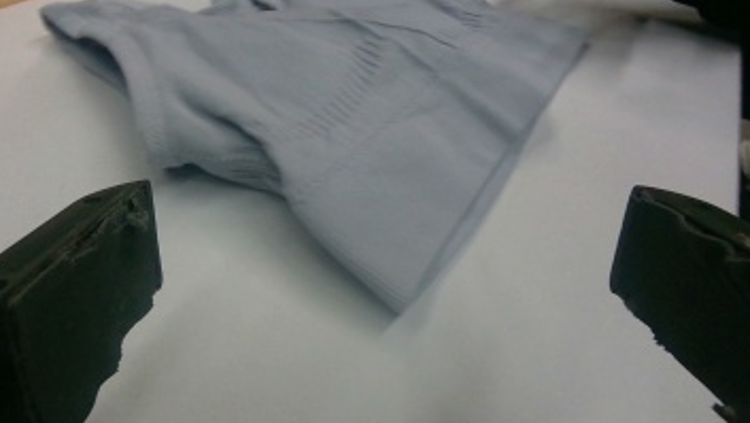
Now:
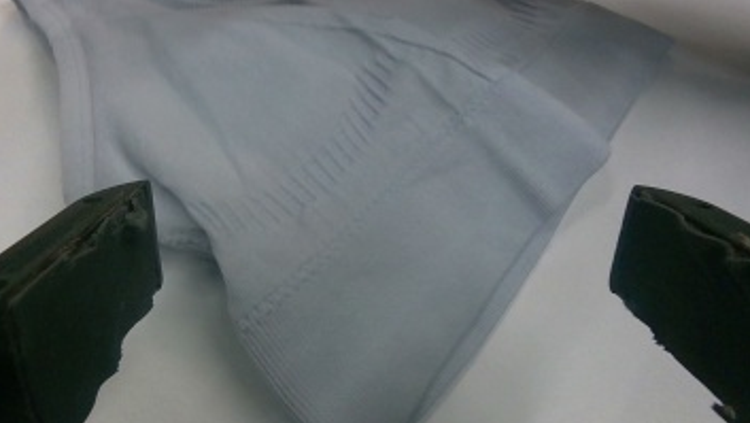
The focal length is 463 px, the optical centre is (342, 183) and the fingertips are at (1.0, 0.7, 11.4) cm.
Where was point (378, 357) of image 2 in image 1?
[399, 226]
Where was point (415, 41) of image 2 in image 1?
[394, 24]
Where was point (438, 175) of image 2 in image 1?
[425, 113]
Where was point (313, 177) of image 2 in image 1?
[331, 113]
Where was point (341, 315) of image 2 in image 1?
[368, 196]
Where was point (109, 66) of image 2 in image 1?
[161, 50]
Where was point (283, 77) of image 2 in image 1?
[297, 53]
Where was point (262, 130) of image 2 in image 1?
[288, 86]
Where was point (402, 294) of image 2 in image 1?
[411, 187]
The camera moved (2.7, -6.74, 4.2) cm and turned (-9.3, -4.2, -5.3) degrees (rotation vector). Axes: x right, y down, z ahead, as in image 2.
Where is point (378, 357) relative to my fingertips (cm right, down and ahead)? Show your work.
In image 1: (399, 226)
Lens distortion: small
Without the rotation = (399, 226) rotated by (9.3, 4.2, 5.3) degrees = (433, 158)
Shift in y = 158 - 357 = -199 px
Pixels from centre = 158 - 183 = -25 px
Depth = (focal length * move down - pixels from centre * move ahead) / shift = (463 * (-6.74) - (-25) * 4.2) / (-199) = (-3120.62 - (-105)) / (-199) = -3015.62 / (-199) = 15.2 cm
Right of the camera = (x - centre x) * depth / focal length = (378 - 342) * 15.2 / 463 = 1.2 cm
Down from the camera = (y - centre y) * depth / focal length = (357 - 183) * 15.2 / 463 = 5.7 cm
Offset = (right, down, depth) - fingertips = (1.2, 5.7, 15.2) - (1.0, 0.7, 11.4) = (0.2, 5.0, 3.8) cm
Between the fingers? no
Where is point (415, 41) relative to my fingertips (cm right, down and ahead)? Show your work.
In image 1: (394, 24)
Lens distortion: small
Without the rotation = (394, 24) rotated by (9.3, 4.2, 5.3) degrees = (453, -61)
Shift in y = -61 - 41 = -102 px
Pixels from centre = -61 - 183 = -244 px
Depth = (focal length * move down - pixels from centre * move ahead) / shift = (463 * (-6.74) - (-244) * 4.2) / (-102) = (-3120.62 - (-1024.8)) / (-102) = -2095.82 / (-102) = 20.5 cm
Right of the camera = (x - centre x) * depth / focal length = (415 - 342) * 20.5 / 463 = 3.2 cm
Down from the camera = (y - centre y) * depth / focal length = (41 - 183) * 20.5 / 463 = -6.3 cm
Offset = (right, down, depth) - fingertips = (3.2, -6.3, 20.5) - (1.0, 0.7, 11.4) = (2.2, -7.0, 9.1) cm
Between the fingers? no
